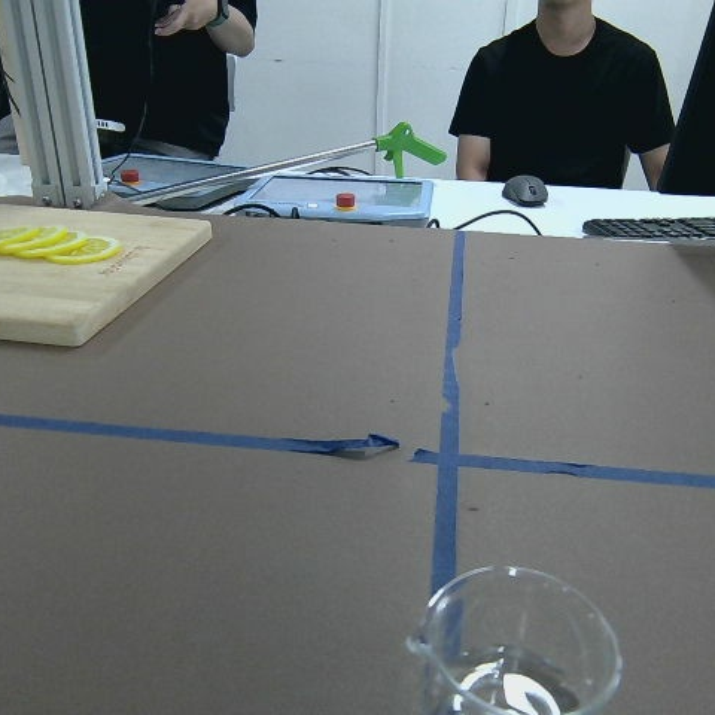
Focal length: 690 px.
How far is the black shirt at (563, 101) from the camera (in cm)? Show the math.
Physical size ~ 48.9 cm
Edges: (460, 97), (667, 106)
Size in pixels = sqrt((667 - 460)**2 + (106 - 97)**2) = 207 px
Depth = focal length * physical size / size in pixels = 690 * 48.9 / 207 = 163.0 cm
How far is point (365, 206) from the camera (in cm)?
103.3
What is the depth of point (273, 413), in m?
0.380
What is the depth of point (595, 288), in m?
0.575
